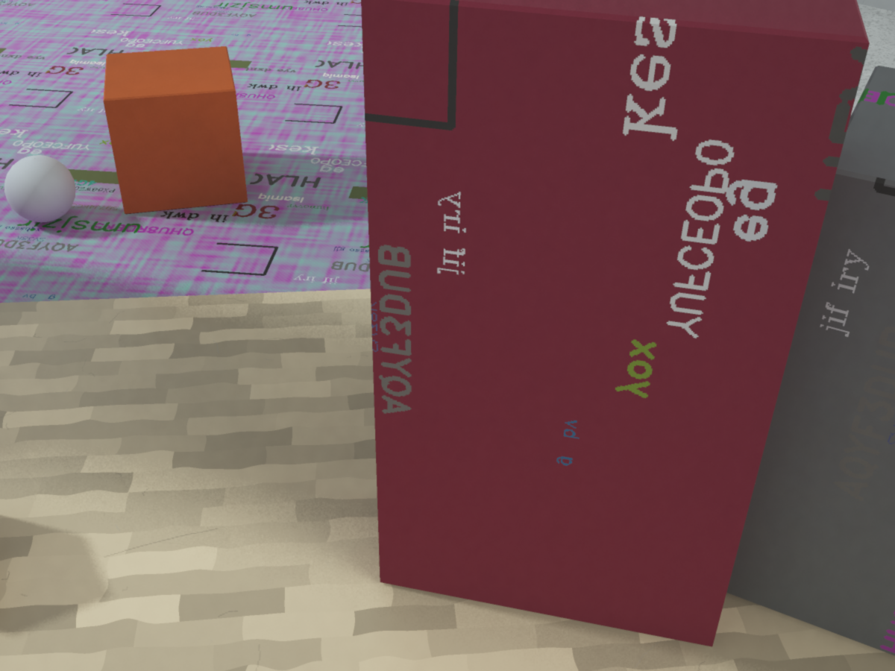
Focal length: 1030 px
The estimated depth of the block at (174, 129) from the camera is 44.3 centimeters.
The surface at (868, 97) has a depth from the camera of 24.3 centimeters.
The distance of the block at (174, 129) from the ball at (39, 188) is about 6.2 centimeters.
Of the surface at (388, 112) and the ball at (39, 188), the shallower in depth is the surface at (388, 112).
